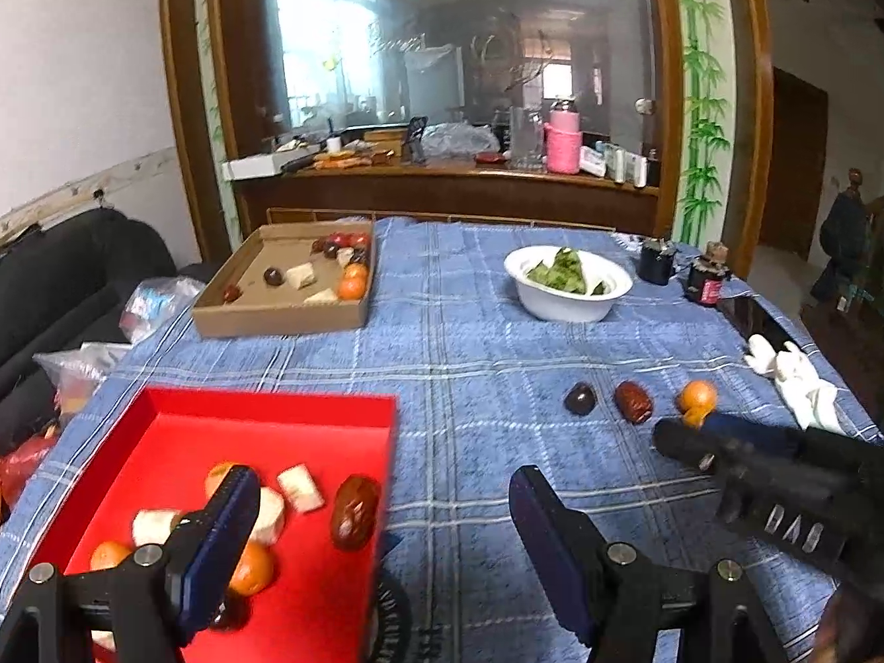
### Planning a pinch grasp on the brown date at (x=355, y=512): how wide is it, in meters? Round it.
About 0.03 m across.

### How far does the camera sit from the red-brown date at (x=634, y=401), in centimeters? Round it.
Roughly 29 cm from the viewpoint.

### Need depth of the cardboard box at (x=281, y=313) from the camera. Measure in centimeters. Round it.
Looks like 43 cm.

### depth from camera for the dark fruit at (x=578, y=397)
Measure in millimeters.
Estimated at 306 mm.

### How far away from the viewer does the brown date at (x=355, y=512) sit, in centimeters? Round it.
That's 23 cm.

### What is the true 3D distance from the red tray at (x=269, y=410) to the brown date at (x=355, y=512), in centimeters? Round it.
Roughly 13 cm.

